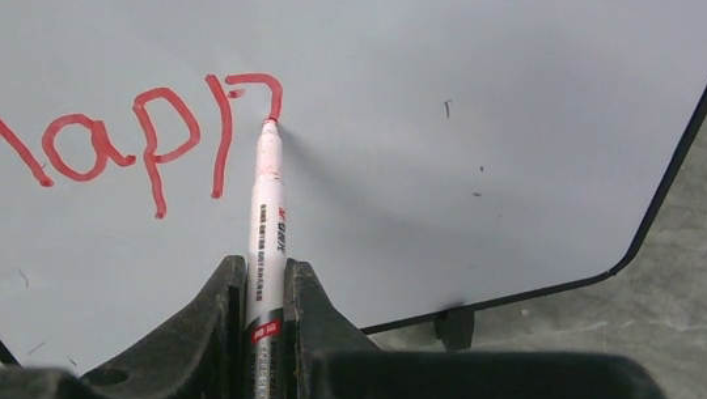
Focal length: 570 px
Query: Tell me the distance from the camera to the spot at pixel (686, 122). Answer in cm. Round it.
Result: 24
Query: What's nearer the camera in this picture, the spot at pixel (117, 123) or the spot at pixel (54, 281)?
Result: spot at pixel (117, 123)
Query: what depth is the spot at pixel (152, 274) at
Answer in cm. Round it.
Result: 22
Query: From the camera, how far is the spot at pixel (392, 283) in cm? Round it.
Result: 26
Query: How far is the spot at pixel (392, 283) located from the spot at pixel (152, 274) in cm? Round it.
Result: 11
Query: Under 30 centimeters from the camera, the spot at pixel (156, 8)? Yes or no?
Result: Yes
